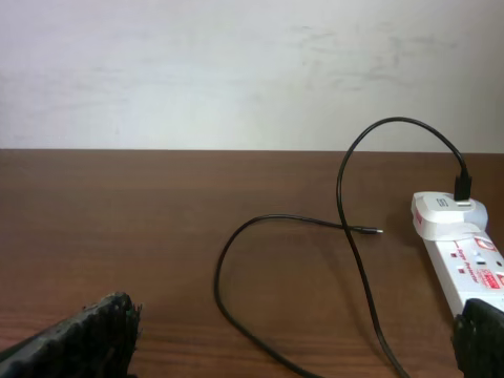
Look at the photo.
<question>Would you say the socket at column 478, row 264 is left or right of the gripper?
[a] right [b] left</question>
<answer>[a]</answer>
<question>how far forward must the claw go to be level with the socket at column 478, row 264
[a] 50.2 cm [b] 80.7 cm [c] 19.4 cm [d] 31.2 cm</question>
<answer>[c]</answer>
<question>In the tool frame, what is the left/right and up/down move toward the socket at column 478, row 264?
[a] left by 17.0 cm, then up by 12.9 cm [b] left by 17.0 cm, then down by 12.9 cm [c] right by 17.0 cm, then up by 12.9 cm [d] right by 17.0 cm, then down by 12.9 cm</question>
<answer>[d]</answer>
